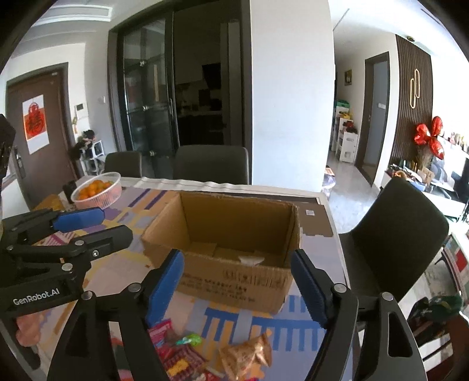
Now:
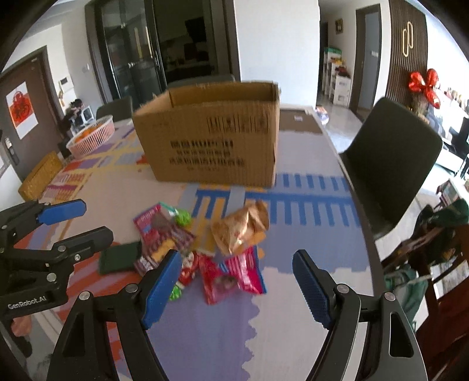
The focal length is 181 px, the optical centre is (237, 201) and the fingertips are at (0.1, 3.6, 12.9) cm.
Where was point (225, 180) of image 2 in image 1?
[235, 304]
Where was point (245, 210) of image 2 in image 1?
[251, 347]
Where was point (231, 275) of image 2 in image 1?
out of view
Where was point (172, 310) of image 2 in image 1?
out of view
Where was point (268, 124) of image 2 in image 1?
[284, 284]
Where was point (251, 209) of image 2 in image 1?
[257, 348]
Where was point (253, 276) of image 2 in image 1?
out of view
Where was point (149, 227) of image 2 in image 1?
[162, 342]
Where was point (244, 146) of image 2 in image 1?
[257, 293]
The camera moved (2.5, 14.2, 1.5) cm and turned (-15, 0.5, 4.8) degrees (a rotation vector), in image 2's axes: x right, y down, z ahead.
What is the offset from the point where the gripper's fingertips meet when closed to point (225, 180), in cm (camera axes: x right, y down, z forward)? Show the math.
Match in image 1: (235, 304)
Lens distortion: too large to triangulate
Depth ~ 31.0 cm
Right of the camera ~ -1.9 cm
Down from the camera ~ -3.8 cm
Offset = (right, down, depth) - fingertips = (-1.9, -3.8, 31.0) - (0.1, 3.6, 12.9) = (-2.0, -7.4, 18.1) cm
If I closed now, would that point be between the fingertips? no
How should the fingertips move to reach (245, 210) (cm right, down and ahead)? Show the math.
Match in image 1: (251, 347)
Lens distortion: too large to triangulate
Depth ~ 22.8 cm
Right of the camera = (x - centre x) * depth / focal length = (245 - 237) * 22.8 / 181 = 1.0 cm
Down from the camera = (y - centre y) * depth / focal length = (210 - 201) * 22.8 / 181 = 1.1 cm
Offset = (right, down, depth) - fingertips = (1.0, 1.1, 22.8) - (0.1, 3.6, 12.9) = (0.9, -2.5, 9.9) cm
If I closed now, would that point be between the fingertips? no
